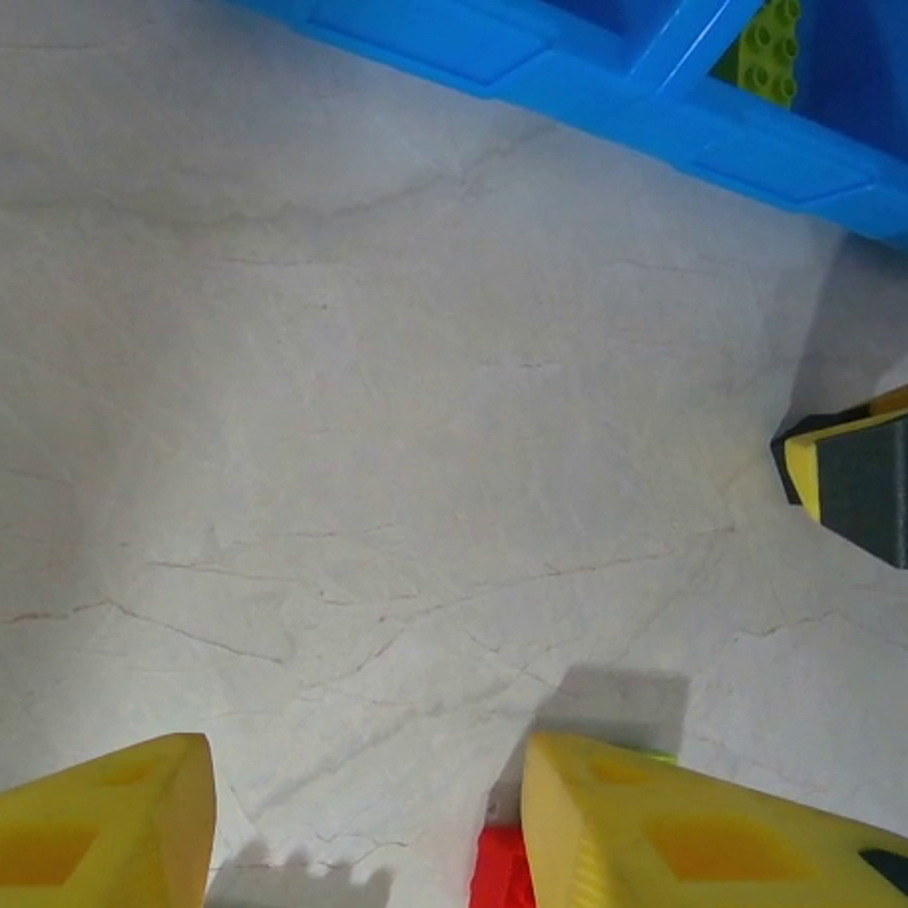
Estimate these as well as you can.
Still short of the lime green lego located at <759, 64> after the jaws advance 5 inches straight ahead? Answer yes or no. -> Yes
Which one, up or down in the camera frame, makes the tool point straight at the lime green lego located at <759, 64>? Tell me briefly. -> Up in the wrist-cam view.
Is the lime green lego located at <759, 64> leftward or rightward of the gripper? Tell me briefly. -> Confirmed: right.
